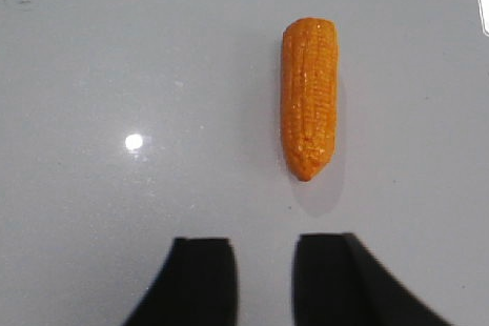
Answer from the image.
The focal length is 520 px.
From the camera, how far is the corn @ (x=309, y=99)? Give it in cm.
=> 36.3 cm
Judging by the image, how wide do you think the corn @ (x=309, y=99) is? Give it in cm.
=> 4.1 cm
